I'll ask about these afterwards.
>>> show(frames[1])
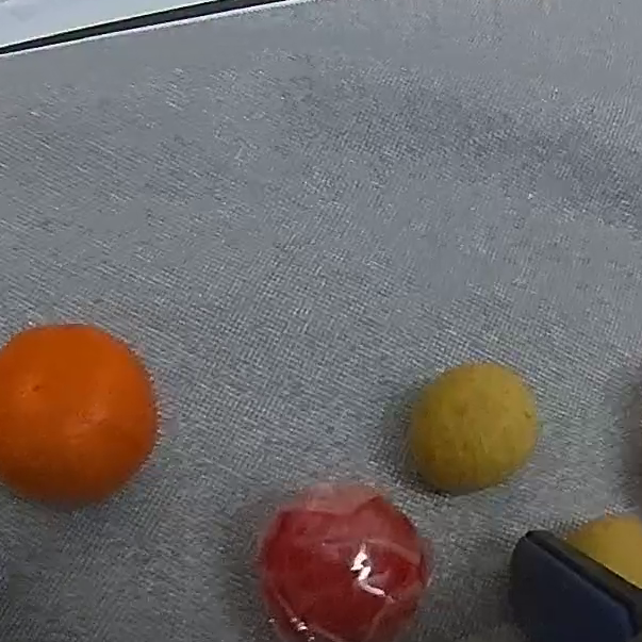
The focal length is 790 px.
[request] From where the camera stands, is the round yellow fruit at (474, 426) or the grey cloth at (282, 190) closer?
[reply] the round yellow fruit
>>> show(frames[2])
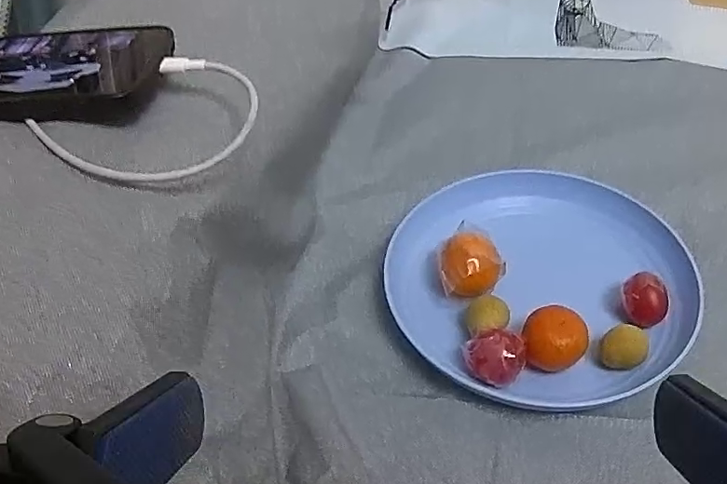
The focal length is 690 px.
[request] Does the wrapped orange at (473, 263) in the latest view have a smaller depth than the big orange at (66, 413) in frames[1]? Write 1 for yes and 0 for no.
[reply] 0
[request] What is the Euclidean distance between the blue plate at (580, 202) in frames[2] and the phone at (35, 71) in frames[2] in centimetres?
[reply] 36.0 cm
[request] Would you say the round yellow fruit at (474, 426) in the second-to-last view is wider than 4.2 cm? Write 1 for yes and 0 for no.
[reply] 0
